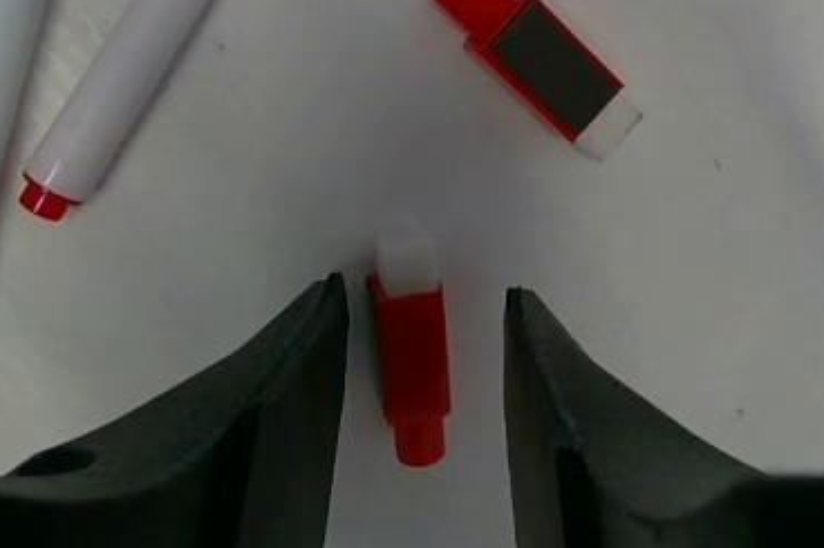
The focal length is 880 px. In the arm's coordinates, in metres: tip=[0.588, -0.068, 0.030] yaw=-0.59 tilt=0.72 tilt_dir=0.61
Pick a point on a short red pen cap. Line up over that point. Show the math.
Short red pen cap: at (408, 370)
Spot straight below the gripper: (425, 304)
Gap right in the image ≈ -0.004 m
Gap up in the image ≈ -0.011 m
Image right, in the arm's axes = (cos(yaw), sin(yaw)) = (cos(-0.59), sin(-0.59)) = (0.831, -0.556)
Image up, in the arm's axes = (-sin(yaw), cos(yaw)) = (0.556, 0.831)
Move = gap right × image right + gap up × image up = -0.004 × (0.831, -0.556) + (-0.011) × (0.556, 0.831) = (-0.009, -0.007) m
Target = tip + move = (0.588, -0.068) + (-0.009, -0.007) = (0.579, -0.075) m
Distance to move = √((-0.009)² + (-0.007)²) = 0.011 m
Already lined up (within 0.02 m)? 0.011 < 0.02, so yes
